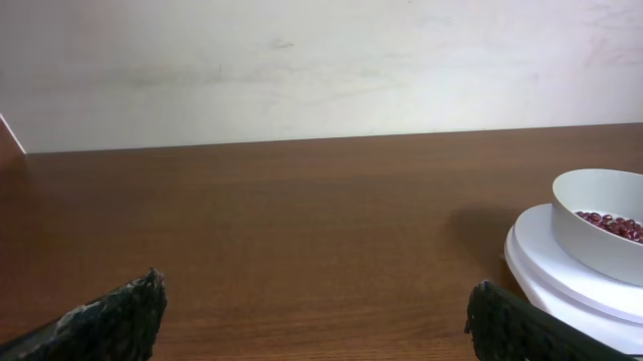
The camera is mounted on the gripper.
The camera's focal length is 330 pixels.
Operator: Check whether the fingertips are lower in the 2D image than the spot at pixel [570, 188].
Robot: yes
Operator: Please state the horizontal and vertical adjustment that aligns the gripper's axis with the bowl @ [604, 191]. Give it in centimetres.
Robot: right: 27.4, down: 7.4
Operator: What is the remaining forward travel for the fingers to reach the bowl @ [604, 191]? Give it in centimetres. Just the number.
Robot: 20.7
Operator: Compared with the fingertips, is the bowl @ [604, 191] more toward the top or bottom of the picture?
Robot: top
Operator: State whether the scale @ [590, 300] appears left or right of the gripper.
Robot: right
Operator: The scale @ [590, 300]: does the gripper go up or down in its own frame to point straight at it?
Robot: down
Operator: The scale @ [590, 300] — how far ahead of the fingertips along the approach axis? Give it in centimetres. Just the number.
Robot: 11.2
